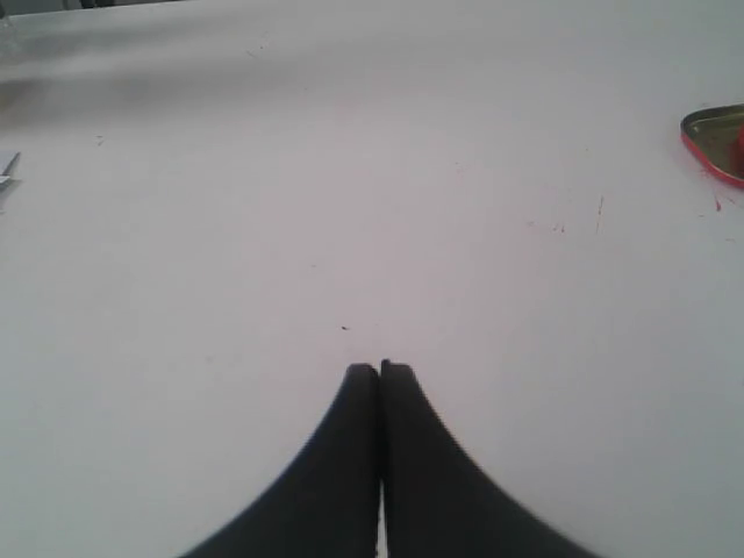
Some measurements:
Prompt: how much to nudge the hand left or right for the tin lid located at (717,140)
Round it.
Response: 23 cm right.

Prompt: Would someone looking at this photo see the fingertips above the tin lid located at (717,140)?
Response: No.

